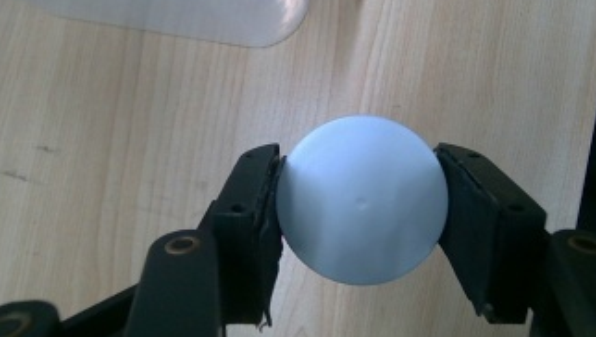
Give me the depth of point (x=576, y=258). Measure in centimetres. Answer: 6.0
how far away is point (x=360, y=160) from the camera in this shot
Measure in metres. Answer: 0.079
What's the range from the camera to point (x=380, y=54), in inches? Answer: 8.3
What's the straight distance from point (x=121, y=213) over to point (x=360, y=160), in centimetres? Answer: 19.9
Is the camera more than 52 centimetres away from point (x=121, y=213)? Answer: No
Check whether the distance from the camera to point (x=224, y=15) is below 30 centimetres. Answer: Yes
